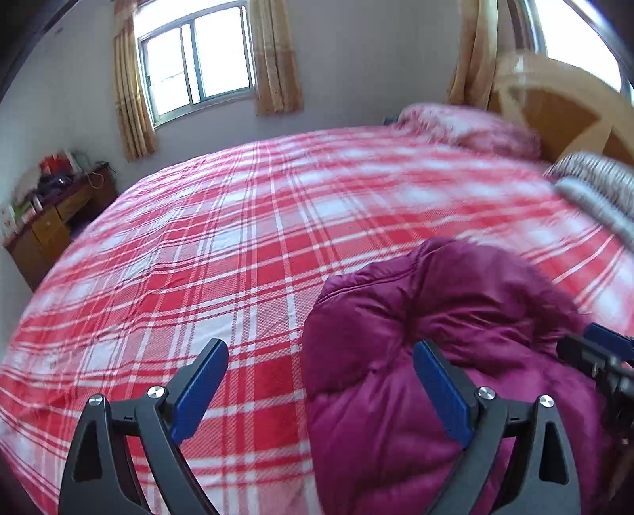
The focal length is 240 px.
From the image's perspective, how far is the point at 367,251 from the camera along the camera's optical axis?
298mm

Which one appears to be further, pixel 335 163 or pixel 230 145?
pixel 230 145

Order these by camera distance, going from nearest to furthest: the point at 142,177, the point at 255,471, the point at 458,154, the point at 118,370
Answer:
the point at 255,471 → the point at 118,370 → the point at 458,154 → the point at 142,177

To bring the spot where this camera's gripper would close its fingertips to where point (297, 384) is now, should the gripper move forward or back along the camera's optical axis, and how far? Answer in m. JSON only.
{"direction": "forward", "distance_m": 0.050}

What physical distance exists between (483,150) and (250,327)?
0.99 metres

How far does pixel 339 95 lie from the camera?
1534 millimetres

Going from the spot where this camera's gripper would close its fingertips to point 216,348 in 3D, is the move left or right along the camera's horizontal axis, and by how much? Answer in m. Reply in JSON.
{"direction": "left", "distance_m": 0.047}

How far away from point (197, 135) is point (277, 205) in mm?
1658

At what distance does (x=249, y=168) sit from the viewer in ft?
2.21

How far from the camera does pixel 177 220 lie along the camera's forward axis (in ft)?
1.47

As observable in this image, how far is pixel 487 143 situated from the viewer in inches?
26.75

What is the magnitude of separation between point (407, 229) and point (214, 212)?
0.35m

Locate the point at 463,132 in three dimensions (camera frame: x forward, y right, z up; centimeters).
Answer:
(77.4, 59.9, 58.1)

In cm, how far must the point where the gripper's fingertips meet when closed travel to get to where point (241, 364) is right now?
10.4

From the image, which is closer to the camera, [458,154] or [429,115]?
[458,154]

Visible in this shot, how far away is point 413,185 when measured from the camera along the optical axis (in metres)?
0.45

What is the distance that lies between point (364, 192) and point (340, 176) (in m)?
0.11

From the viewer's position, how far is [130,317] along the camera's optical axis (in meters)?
0.25

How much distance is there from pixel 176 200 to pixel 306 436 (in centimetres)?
63.1

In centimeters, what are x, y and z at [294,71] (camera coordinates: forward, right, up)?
(133.2, -17.8, 144.5)

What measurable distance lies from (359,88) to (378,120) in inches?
12.42

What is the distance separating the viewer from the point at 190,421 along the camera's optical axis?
68 mm

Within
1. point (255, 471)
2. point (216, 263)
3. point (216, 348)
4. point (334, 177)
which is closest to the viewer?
point (216, 348)

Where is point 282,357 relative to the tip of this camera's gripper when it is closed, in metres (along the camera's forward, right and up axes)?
(0.069, -0.031, -0.037)

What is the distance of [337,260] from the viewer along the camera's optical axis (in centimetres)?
29.0

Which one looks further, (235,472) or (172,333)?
(172,333)

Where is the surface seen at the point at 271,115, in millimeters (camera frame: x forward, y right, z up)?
(1539, -357, 1167)
